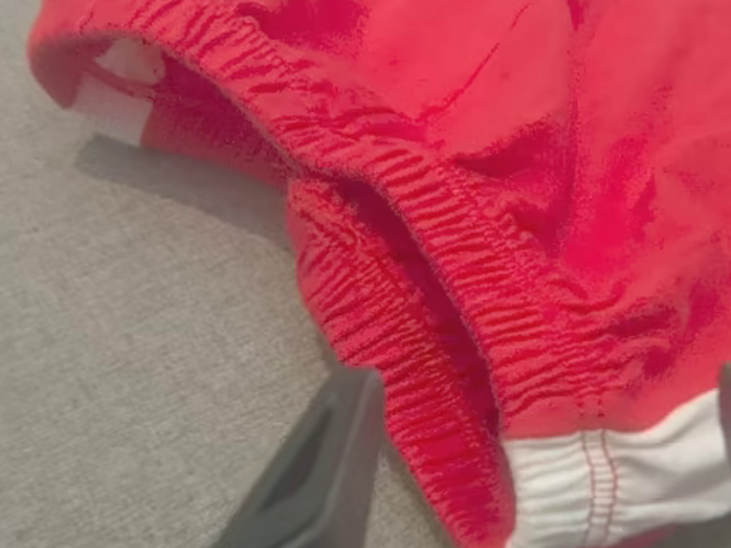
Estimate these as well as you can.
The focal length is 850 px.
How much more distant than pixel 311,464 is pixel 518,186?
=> About 8.2 cm
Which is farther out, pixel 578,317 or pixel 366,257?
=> Pixel 366,257
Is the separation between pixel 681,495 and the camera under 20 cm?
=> Yes
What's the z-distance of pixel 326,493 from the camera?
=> About 8.3 cm
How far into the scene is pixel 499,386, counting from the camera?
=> About 13.0 cm
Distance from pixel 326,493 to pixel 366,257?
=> About 8.7 cm
